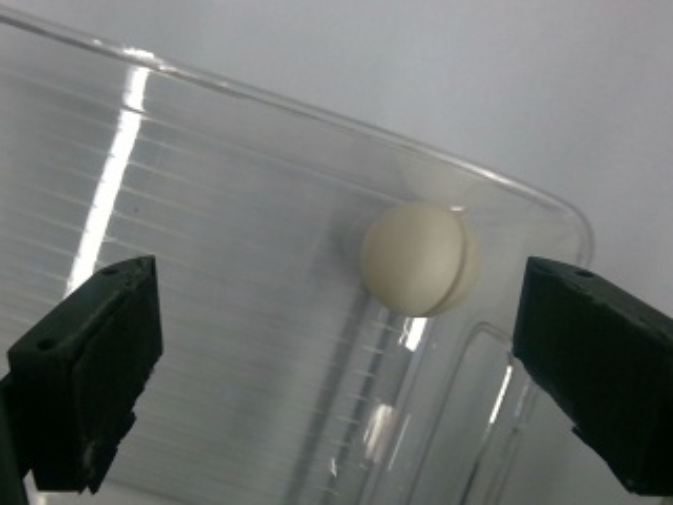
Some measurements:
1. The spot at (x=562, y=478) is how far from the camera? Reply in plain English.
The spot at (x=562, y=478) has a depth from the camera of 8.3 inches.
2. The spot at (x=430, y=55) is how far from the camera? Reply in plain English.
The spot at (x=430, y=55) has a depth from the camera of 7.2 inches.
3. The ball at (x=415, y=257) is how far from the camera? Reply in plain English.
The ball at (x=415, y=257) has a depth from the camera of 5.8 inches.
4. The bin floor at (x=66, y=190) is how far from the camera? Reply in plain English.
The bin floor at (x=66, y=190) has a depth from the camera of 6.8 inches.
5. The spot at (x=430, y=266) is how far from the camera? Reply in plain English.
The spot at (x=430, y=266) has a depth from the camera of 5.7 inches.
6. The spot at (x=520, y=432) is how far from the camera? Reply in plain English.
The spot at (x=520, y=432) has a depth from the camera of 8.1 inches.
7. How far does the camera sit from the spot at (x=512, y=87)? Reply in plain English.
From the viewpoint of this photo, the spot at (x=512, y=87) is 7.4 inches away.
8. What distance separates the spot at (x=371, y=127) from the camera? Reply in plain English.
The distance between the lens and the spot at (x=371, y=127) is 7.2 inches.
